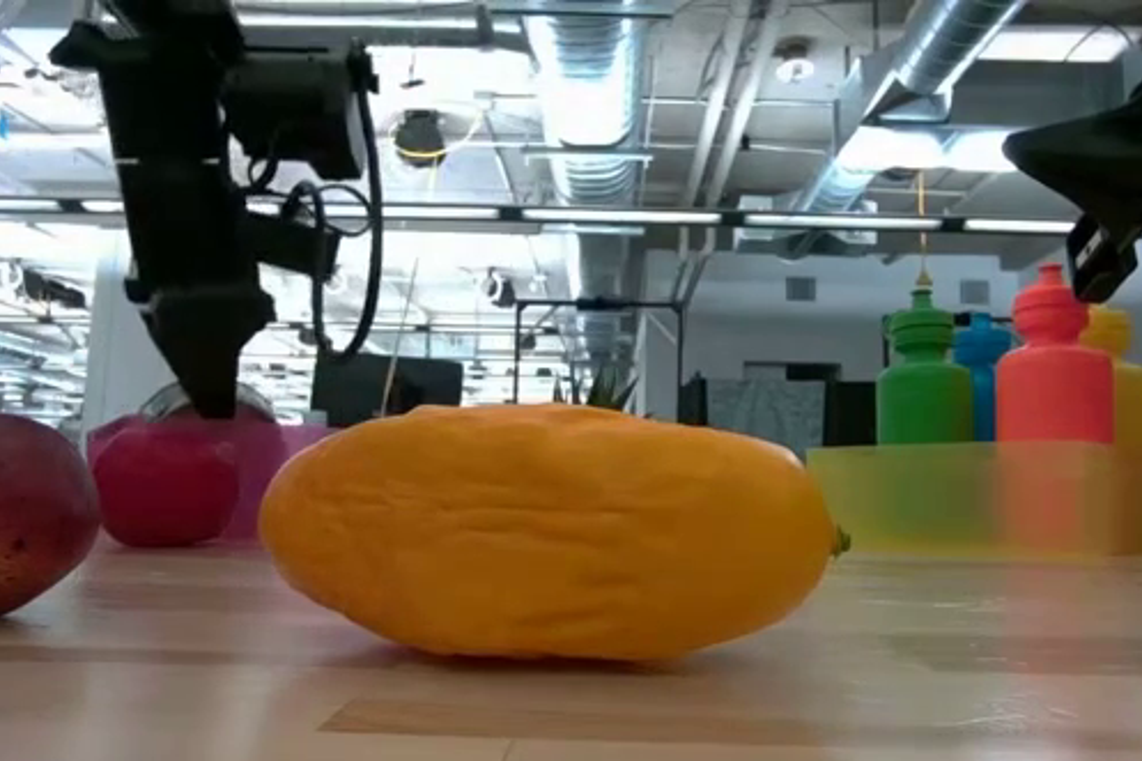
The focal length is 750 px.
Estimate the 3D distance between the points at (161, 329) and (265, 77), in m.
0.144
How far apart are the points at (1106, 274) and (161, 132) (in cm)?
52.9
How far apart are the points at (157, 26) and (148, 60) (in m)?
0.042
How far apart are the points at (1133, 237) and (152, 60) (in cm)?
54.0
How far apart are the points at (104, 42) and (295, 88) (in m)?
0.097
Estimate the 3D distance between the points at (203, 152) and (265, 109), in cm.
4.5
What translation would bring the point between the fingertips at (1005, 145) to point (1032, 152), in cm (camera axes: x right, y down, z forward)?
0.9, 0.8, -1.1
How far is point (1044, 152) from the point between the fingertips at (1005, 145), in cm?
2.1
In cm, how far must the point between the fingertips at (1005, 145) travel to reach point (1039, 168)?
2.2
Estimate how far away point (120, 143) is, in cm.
39.7
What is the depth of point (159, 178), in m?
0.399
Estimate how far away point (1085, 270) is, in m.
0.468
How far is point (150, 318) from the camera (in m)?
0.360
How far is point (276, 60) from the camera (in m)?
0.397
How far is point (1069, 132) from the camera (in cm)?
39.4
